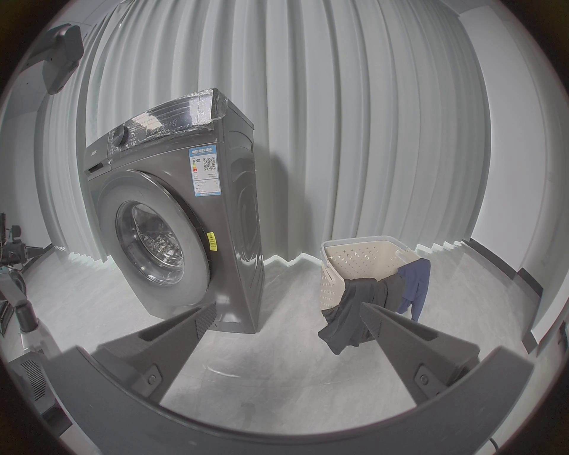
1. Who's closer to the camera, pixel x=346, y=112 or pixel x=223, y=325? Answer in a sentence.
The closer one is pixel x=223, y=325.
2. I need to know which of pixel x=373, y=158 and the basket located at x=367, y=261 is farther from the camera. Answer in a sentence.
It would be pixel x=373, y=158.
3. How long would a straight line from pixel x=346, y=325 to the basket located at x=367, y=261 be? Tell me briefly.
Approximately 15.1 inches.
4. Is pixel x=346, y=325 nearer the camera than pixel x=145, y=259 is? Write 1 for yes and 0 for no.
1
5. Pixel x=261, y=295 from pixel x=145, y=259, distance? Tell me briefly.
roughly 22.4 inches
6. Along the viewing direction, how far away is pixel x=261, y=295? Tell me briefly.
Depth: 30.4 inches.
